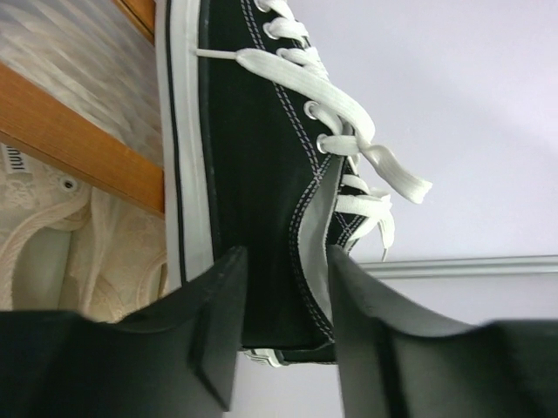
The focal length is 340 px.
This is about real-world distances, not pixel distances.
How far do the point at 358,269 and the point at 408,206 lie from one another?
17.54 inches

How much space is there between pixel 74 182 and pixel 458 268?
2.231ft

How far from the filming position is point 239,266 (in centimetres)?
12.0

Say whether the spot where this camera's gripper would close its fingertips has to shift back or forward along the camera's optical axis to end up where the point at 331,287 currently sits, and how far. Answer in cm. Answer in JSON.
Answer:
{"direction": "back", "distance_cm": 3.1}

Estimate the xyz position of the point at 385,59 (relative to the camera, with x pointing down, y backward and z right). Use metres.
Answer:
(-0.132, -0.298, 0.090)

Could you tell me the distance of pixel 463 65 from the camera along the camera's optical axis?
0.296 m

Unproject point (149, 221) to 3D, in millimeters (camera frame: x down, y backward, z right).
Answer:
(9, -243, -96)

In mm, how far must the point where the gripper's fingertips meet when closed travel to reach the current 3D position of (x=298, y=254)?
10

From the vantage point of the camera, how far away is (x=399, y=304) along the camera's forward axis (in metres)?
0.082

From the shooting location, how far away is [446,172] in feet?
1.430

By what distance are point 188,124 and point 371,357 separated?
5.07 inches

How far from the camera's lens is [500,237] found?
1.908 ft

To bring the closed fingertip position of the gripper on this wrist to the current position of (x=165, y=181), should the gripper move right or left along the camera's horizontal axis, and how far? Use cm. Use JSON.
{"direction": "left", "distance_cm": 5.7}

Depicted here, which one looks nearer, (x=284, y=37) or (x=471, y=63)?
(x=284, y=37)

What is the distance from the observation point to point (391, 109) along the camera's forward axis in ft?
1.145

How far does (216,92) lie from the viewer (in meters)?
0.157

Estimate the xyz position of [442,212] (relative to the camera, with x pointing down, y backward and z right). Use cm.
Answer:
(0.5, -52.9, 24.8)

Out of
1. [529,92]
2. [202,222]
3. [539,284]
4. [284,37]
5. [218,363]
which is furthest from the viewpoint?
[539,284]

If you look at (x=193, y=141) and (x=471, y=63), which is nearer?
(x=193, y=141)

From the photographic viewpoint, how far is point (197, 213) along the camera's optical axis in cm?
15.4

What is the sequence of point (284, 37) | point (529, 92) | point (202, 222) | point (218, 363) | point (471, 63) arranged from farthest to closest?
point (529, 92) > point (471, 63) > point (284, 37) > point (202, 222) > point (218, 363)

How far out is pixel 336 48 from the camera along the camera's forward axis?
292 mm

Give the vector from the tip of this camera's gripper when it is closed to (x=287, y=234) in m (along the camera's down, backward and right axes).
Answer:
(-0.008, -0.007, 0.001)

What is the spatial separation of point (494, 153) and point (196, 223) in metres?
0.381

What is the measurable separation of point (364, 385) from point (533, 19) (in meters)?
0.312

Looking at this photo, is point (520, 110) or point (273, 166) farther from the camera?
point (520, 110)

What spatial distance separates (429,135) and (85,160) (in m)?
0.352
